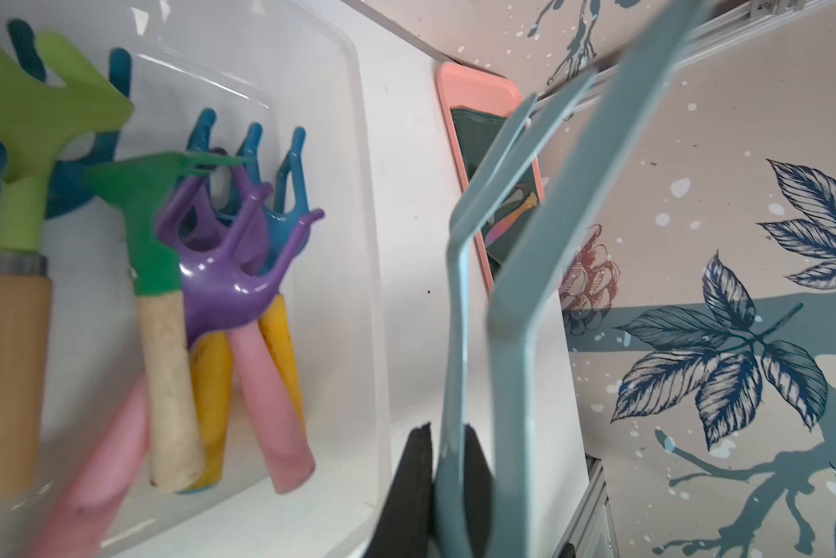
Q: Determine the length of the pink handle at (x=285, y=449). Round it.
A: 10 cm
Q: From this vantage point, how far off is the pink handle at (x=285, y=449)? Round it.
A: 20 cm
